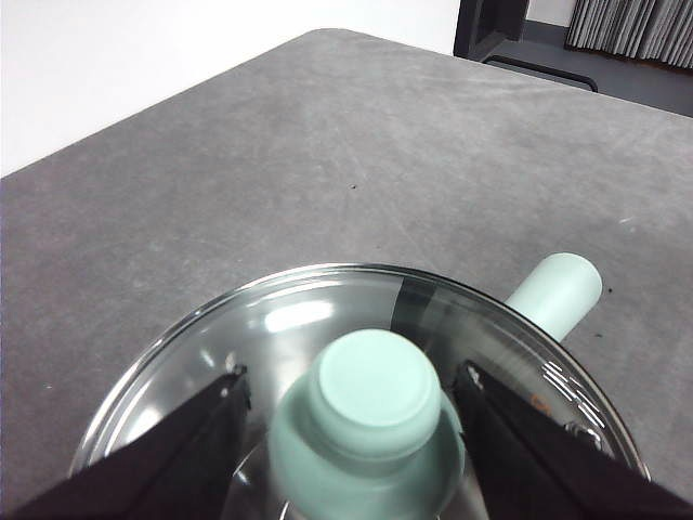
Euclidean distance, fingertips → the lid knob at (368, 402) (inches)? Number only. 0.7
